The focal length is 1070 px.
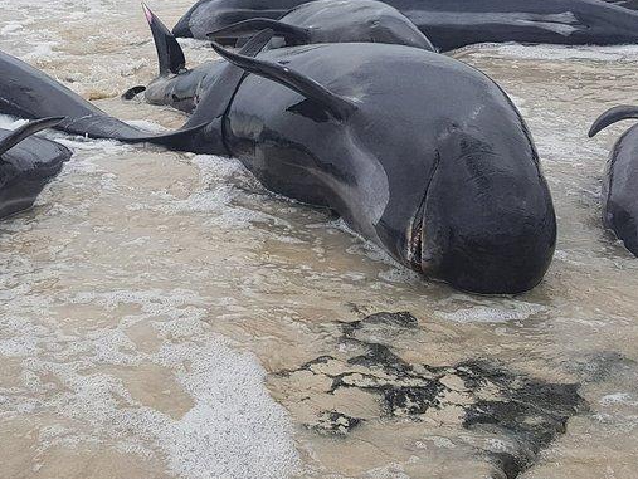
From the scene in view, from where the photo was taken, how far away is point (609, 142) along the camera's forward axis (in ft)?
18.8

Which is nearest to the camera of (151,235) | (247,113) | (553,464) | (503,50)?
(553,464)

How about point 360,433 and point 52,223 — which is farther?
point 52,223

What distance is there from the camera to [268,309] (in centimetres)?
361

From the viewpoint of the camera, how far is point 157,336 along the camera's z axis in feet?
11.0

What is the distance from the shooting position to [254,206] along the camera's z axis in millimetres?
4648

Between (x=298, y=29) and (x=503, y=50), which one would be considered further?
(x=503, y=50)

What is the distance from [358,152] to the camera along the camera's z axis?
4266 mm

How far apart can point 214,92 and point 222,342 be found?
7.90 feet

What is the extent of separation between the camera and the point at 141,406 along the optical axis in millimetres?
2952

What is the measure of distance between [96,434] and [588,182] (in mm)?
2976

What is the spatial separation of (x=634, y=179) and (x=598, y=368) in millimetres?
1459

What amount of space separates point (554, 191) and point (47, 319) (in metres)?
2.43

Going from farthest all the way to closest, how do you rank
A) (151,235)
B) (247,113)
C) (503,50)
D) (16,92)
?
(503,50) > (16,92) > (247,113) > (151,235)

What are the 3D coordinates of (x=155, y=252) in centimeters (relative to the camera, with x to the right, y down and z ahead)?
(-63, 5, 408)

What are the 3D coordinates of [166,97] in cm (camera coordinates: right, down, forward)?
(-94, -88, 652)

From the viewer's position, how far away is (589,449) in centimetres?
290

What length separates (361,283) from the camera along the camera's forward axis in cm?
391

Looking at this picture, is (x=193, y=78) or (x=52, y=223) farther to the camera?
(x=193, y=78)

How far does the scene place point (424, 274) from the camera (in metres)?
3.90

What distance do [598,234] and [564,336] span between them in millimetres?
1000

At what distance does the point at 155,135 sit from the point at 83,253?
150cm

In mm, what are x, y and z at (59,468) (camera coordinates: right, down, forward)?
(-639, 560, 2658)
